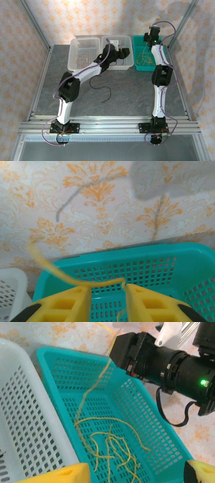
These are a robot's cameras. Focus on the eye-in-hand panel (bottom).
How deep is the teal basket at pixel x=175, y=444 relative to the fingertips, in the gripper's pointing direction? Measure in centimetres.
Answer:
28.3 centimetres.
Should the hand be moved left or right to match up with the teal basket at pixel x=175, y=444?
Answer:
Right.
